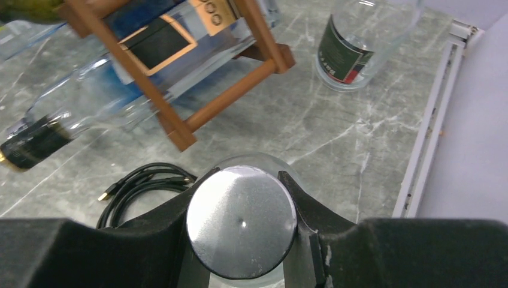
To end up at the black label near [43, 138], should the silver cap near [240, 212] be nudged left or right?
left
Judging by depth from the camera, is the silver cap near [240, 212] farther or closer than the black label near [43, 138]?
closer
Does moving the bottle near [369, 26] to where the silver cap near [240, 212] is mean moving it farther from the camera or closer to the camera?
closer
Down or up in the picture: which way must the silver cap near [240, 212] go to end up at the black label near [43, 138]?
up
Relative to the bottle near [369, 26], is the black label near [43, 138] on the left or the right in the image?
left
Can you confirm whether the silver cap near [240, 212] is wider than 8 cm?
No
